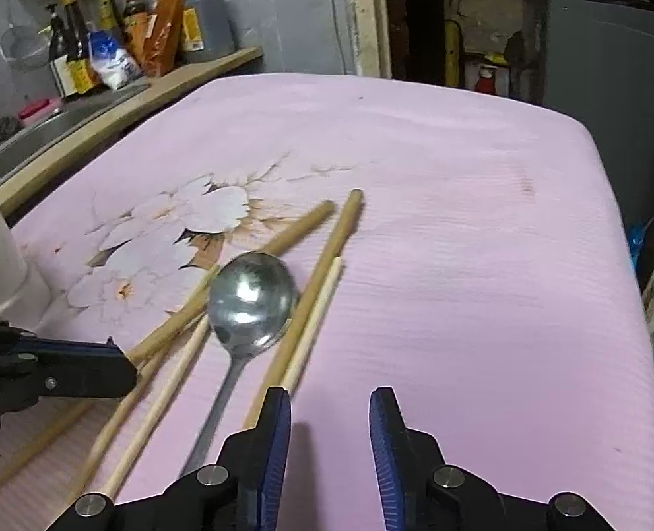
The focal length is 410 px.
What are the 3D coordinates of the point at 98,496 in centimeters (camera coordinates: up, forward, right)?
(-4.6, 6.4, -4.7)

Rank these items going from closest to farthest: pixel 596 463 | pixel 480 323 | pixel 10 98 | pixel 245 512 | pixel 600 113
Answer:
1. pixel 245 512
2. pixel 596 463
3. pixel 480 323
4. pixel 10 98
5. pixel 600 113

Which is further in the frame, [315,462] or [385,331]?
[385,331]

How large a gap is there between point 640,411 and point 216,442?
0.160 m

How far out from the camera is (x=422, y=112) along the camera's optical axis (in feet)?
1.105

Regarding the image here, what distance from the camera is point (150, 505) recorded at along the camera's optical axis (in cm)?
6.8

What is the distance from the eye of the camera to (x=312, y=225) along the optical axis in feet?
0.745

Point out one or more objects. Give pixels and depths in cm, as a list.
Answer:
- pink flowered tablecloth (460,223): 21.0 cm
- steel spoon (248,309): 17.0 cm

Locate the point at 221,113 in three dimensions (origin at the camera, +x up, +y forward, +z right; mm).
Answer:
(160, 395, -109)

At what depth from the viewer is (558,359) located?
0.135 meters

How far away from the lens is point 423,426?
0.127 meters

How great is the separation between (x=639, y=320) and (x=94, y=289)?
0.282 metres

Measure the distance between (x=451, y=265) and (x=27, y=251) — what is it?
310 mm

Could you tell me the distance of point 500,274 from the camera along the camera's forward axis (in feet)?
0.574

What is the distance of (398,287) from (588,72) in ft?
3.360

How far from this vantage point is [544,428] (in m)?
0.116

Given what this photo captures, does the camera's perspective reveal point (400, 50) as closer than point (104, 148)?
No

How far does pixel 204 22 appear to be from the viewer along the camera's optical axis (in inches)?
26.47
